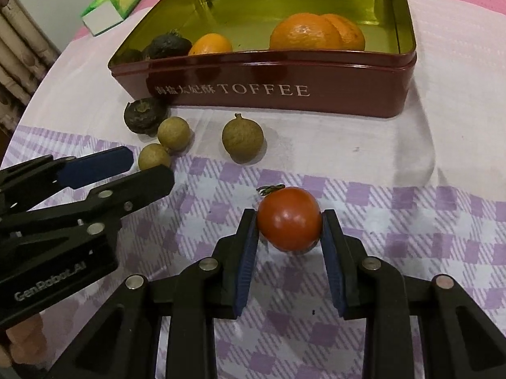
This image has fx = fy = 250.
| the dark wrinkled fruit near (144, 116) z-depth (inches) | 6 |
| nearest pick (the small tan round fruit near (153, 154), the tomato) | tomato |
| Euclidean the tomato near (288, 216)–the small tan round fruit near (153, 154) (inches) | 4 |
